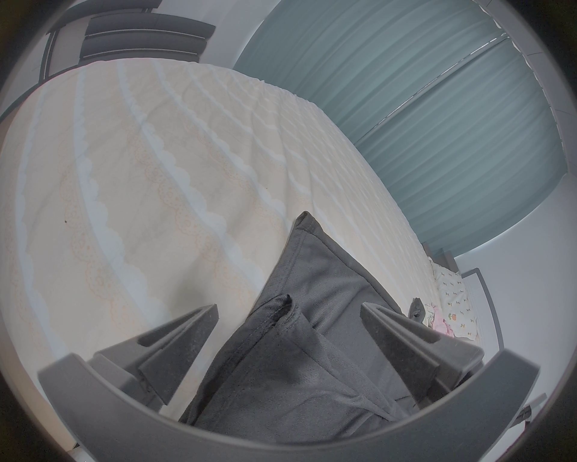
**Compute the depth of the point at (299, 362) in camera coordinates. Use mm.**
105 millimeters

**For my depth test, please say which of the point at (331, 353) and the point at (178, 265) is the farther object.**
The point at (331, 353)

**Where along the depth axis is the point at (350, 210), counting from the camera? Use mm.**
327 millimeters

